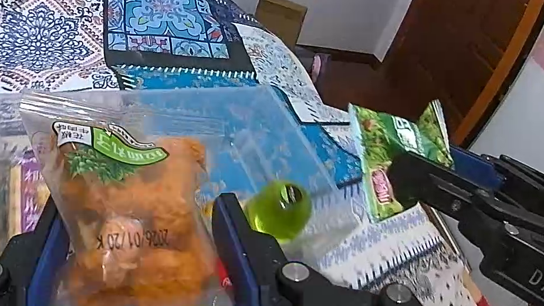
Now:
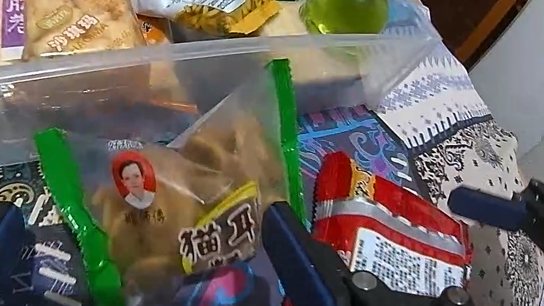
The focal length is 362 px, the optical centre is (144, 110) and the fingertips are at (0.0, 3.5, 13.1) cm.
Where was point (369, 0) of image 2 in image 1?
[293, 208]
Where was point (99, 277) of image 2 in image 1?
out of view
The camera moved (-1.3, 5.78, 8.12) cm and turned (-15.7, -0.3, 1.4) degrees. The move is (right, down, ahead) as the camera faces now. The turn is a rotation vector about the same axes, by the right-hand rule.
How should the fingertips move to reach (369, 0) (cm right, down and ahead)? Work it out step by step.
In image 1: (293, 208)
Lens distortion: too large to triangulate
Estimated depth: about 15.6 cm
Right of the camera: about 11.7 cm
Down from the camera: about -5.7 cm
From the fingertips = (right, down, depth) - fingertips = (11.7, -5.7, 15.6) - (0.0, 3.5, 13.1) = (11.7, -9.2, 2.5) cm
Is that point where the fingertips would close? no
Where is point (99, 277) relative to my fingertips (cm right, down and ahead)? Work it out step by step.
In image 1: out of view, so can't triangulate
Estimated depth: about 11.3 cm
Right of the camera: about -1.5 cm
Down from the camera: about 5.7 cm
From the fingertips = (right, down, depth) - fingertips = (-1.5, 5.7, 11.3) - (0.0, 3.5, 13.1) = (-1.5, 2.2, -1.8) cm
Is that point where the fingertips would close? maybe
